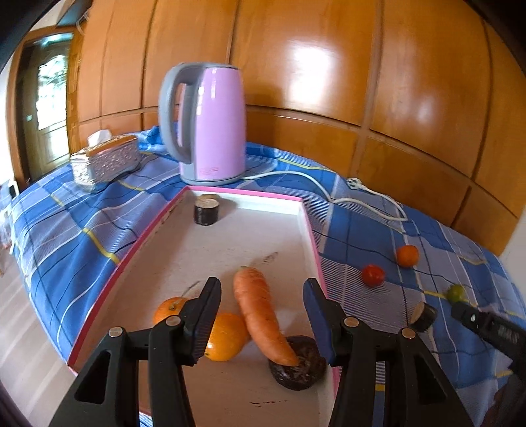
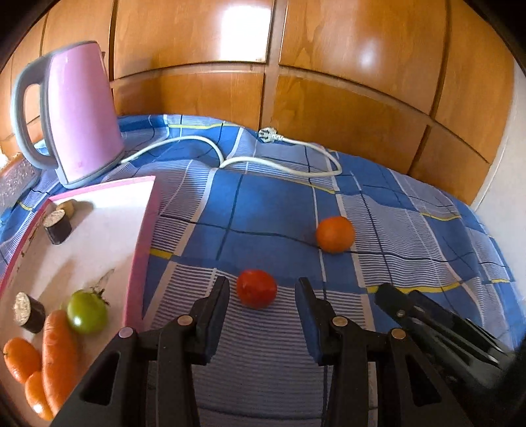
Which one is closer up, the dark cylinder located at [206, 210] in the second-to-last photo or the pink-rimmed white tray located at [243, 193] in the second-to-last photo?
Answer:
Should be the dark cylinder.
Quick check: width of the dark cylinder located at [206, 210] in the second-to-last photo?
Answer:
I'd put it at 3.4 cm.
